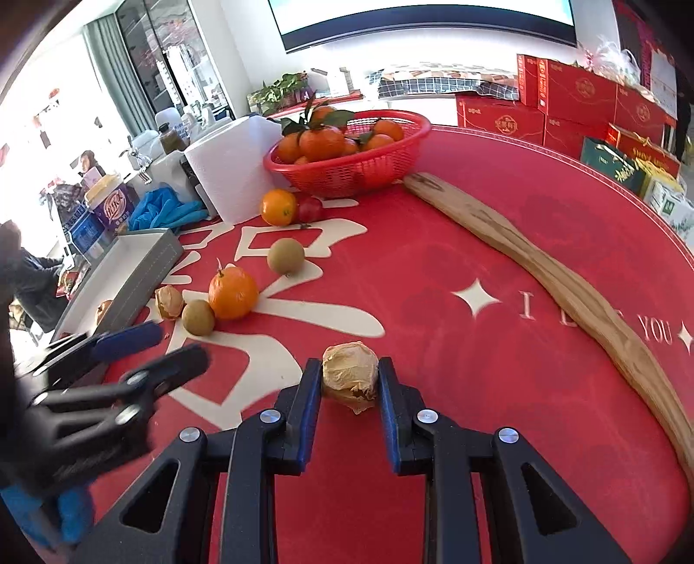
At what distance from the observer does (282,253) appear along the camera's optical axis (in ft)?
0.57

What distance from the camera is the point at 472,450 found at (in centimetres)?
6.3

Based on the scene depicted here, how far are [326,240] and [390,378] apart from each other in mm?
133

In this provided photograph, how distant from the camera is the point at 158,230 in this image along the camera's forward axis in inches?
9.67

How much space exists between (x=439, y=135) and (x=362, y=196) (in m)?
0.18

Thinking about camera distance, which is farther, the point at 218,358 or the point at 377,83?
the point at 377,83

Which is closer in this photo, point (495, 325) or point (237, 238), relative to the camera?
point (495, 325)

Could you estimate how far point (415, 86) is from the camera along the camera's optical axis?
3.379 feet

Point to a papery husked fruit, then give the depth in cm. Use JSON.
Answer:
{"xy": [349, 375], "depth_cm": 10.4}

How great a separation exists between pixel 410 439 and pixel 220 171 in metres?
0.26

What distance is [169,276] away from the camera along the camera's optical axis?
0.24 m

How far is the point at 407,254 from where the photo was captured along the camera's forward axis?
174 millimetres

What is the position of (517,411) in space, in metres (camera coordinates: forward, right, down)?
(0.097, 0.077, 0.053)

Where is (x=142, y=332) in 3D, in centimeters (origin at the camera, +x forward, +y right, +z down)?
(14.4, -14.3, 2.5)

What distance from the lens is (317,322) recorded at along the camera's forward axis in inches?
6.13

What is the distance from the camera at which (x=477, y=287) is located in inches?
5.67

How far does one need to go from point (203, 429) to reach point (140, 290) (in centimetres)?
17.3

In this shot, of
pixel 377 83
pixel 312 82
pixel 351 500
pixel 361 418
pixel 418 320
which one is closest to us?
pixel 351 500
